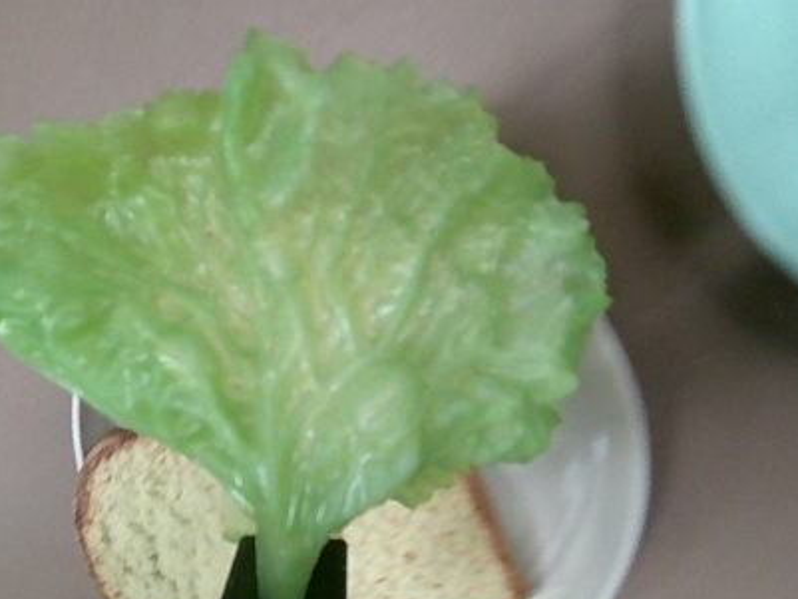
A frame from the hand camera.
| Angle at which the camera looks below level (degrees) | 73° |
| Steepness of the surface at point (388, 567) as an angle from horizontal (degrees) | 12° |
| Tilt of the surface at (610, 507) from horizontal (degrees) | 40° |
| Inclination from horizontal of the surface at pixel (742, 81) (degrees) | 33° |
